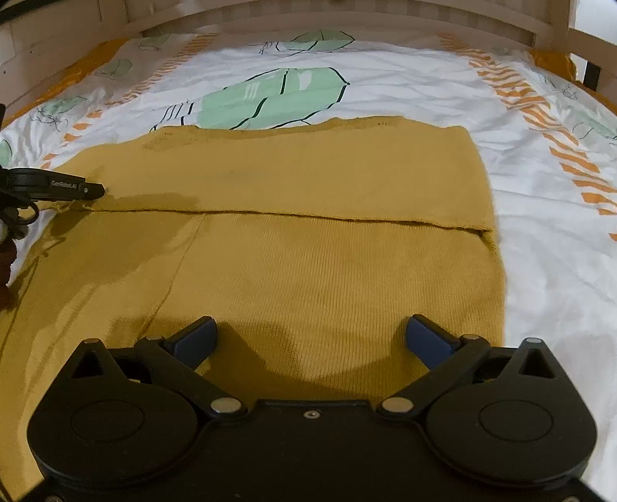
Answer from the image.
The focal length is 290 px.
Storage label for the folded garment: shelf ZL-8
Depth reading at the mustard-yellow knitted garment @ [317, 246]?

Roughly 6.5 inches

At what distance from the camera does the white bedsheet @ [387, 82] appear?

Roughly 14.4 inches

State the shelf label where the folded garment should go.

The folded garment should go on shelf ZL-8.

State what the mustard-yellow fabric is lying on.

The mustard-yellow fabric is lying on a white patterned sheet on the bed.

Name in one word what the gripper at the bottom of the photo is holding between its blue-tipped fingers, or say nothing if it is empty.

Nothing

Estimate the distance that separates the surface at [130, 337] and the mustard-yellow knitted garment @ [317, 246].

Roughly 4.7 inches

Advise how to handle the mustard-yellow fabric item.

Grip it gently by an edge and lift it slowly so the knit does not stretch or snag.

